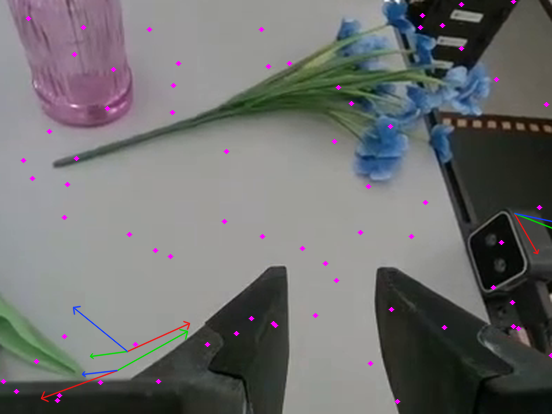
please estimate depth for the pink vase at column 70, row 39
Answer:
26.9 cm
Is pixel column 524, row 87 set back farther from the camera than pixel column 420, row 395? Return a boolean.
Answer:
True
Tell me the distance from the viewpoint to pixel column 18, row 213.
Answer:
27.8 cm
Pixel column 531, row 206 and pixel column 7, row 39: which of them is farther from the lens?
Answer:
Pixel column 531, row 206
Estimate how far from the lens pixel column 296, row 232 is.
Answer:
30.5 cm
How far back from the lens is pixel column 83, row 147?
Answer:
31.2 cm
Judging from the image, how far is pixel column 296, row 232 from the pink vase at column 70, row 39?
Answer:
18.1 cm
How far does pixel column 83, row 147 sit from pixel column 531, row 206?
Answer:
156.9 cm
